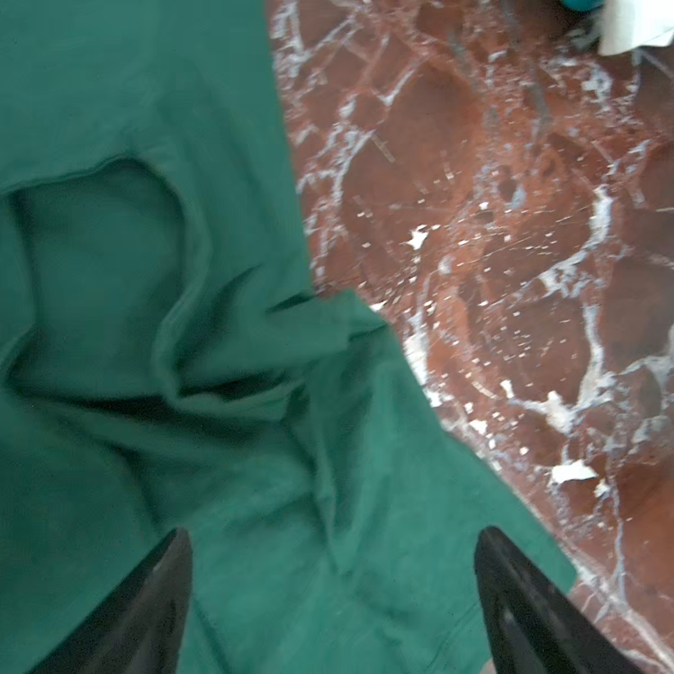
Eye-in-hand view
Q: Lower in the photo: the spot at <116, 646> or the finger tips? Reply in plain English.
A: The spot at <116, 646> is lower in the photo.
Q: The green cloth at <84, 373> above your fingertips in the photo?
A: Yes.
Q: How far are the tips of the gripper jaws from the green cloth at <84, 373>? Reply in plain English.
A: The straight-line distance between the gripper tips and the green cloth at <84, 373> is 6 inches.
